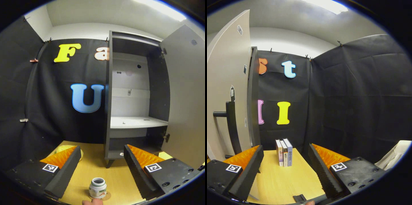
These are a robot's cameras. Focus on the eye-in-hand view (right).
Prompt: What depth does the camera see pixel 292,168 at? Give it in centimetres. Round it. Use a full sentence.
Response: Looking through the camera, pixel 292,168 is about 52 centimetres away.

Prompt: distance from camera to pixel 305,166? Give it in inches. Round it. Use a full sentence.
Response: Pixel 305,166 is at a depth of 22 inches.

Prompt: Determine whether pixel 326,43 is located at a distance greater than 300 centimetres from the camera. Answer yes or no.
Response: no

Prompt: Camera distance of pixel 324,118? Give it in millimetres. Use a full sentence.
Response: Seen from the camera, pixel 324,118 lies at a depth of 920 millimetres.

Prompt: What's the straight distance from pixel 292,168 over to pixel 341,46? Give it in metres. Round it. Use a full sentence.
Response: The direct distance between pixel 292,168 and pixel 341,46 works out to 1.29 metres.

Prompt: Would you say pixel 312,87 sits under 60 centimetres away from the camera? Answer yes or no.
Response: no

